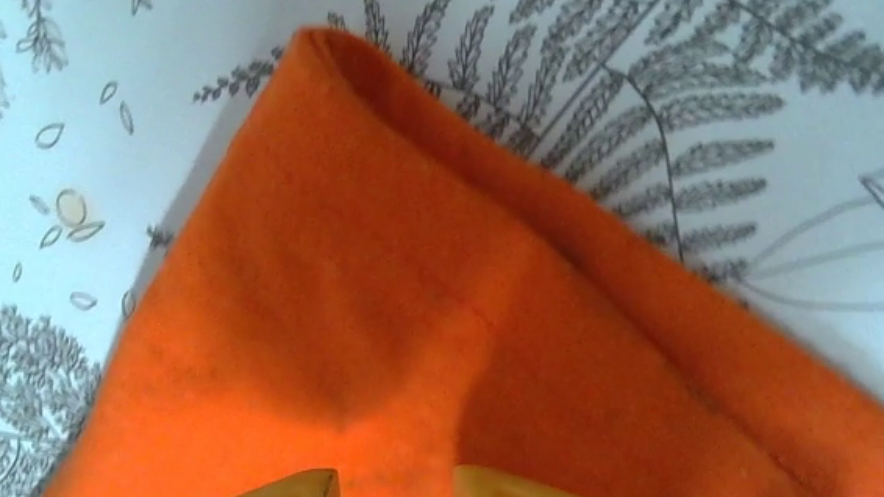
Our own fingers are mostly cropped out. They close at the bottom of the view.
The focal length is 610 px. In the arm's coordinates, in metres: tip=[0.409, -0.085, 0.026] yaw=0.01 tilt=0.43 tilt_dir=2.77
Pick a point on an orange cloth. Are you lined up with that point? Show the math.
Orange cloth: pixel (386, 302)
Going straight down, the gripper lands at: (410, 472)
Gap right in the picture ≈ -0.003 m
Gap up in the picture ≈ 0.029 m
Picture right, in the arm's axes = (cos(yaw), sin(yaw)) = (cos(0.01), sin(0.01)) = (1.000, 0.010)
Picture up, in the arm's axes = (-sin(yaw), cos(yaw)) = (-0.010, 1.000)
Move = gap right * picture right + gap up * picture up = -0.003 * (1.000, 0.010) + 0.029 * (-0.010, 1.000) = (-0.003, 0.029) m
Target = tip + move = (0.409, -0.085) + (-0.003, 0.029) = (0.406, -0.056) m
Length of the move = sqrt((-0.003)^2 + 0.029^2) = 0.029 m
Lined up (within 0.02 m)? 0.029 >= 0.02, so no
